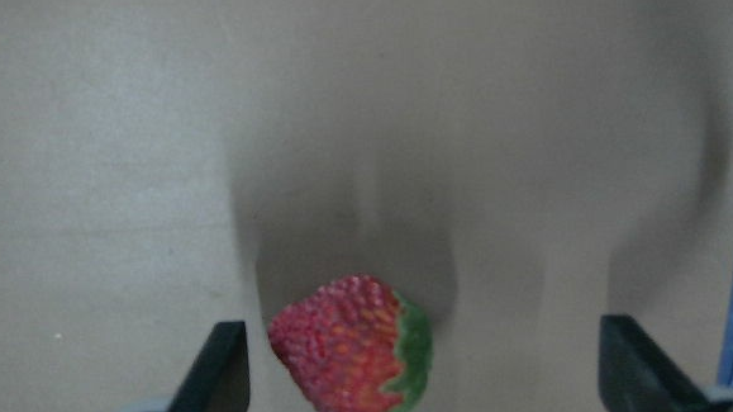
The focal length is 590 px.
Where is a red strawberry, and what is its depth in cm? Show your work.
Location: (352, 344)
Edge pixels: (302, 390), (418, 308)
Span in pixels = √((418 - 302)² + (390 - 308)²) = 142 px
Actual span ≈ 3.2 cm
Depth = focal length × actual span / span in pixels = 590 × 3.2 / 142 = 13.3 cm
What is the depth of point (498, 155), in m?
0.146
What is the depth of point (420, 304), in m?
0.156
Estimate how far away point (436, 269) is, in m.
0.154
